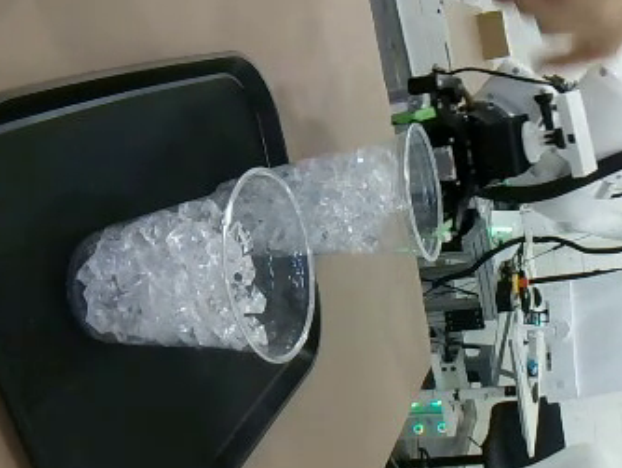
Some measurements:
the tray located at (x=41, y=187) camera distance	32.9cm.
